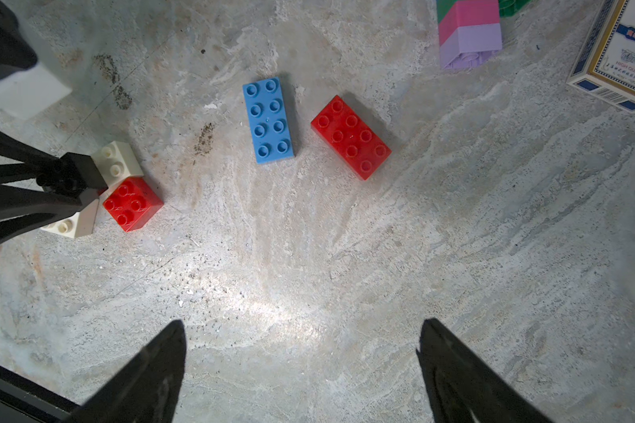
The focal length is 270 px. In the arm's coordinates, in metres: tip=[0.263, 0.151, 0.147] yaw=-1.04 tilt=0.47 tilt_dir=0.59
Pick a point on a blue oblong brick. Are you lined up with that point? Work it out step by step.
Blue oblong brick: pixel (268, 121)
Going straight down, the gripper lands at: (305, 243)
Error right in the picture ≈ -0.030 m
Error up in the picture ≈ 0.095 m
Picture right, in the arm's axes = (cos(yaw), sin(yaw)) = (cos(-1.04), sin(-1.04)) = (0.506, -0.862)
Picture up, in the arm's axes = (-sin(yaw), cos(yaw)) = (0.862, 0.506)
Move = error right × picture right + error up × picture up = -0.030 × (0.506, -0.862) + 0.095 × (0.862, 0.506) = (0.067, 0.074) m
New position = tip + move = (0.263, 0.151) + (0.067, 0.074) = (0.330, 0.225) m
Distance to move = √(0.067² + 0.074²) = 0.100 m
Lined up (within 0.02 m)? 0.100 ≥ 0.02, so no
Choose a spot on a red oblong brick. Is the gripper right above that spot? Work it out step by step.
Red oblong brick: pixel (351, 137)
Going straight down, the gripper lands at: (305, 243)
Error right in the picture ≈ 0.037 m
Error up in the picture ≈ 0.083 m
Picture right, in the arm's axes = (cos(yaw), sin(yaw)) = (cos(-1.04), sin(-1.04)) = (0.506, -0.862)
Picture up, in the arm's axes = (-sin(yaw), cos(yaw)) = (0.862, 0.506)
Move = error right × picture right + error up × picture up = 0.037 × (0.506, -0.862) + 0.083 × (0.862, 0.506) = (0.090, 0.010) m
New position = tip + move = (0.263, 0.151) + (0.090, 0.010) = (0.353, 0.161) m
Distance to move = √(0.090² + 0.010²) = 0.091 m
Lined up (within 0.02 m)? 0.091 ≥ 0.02, so no
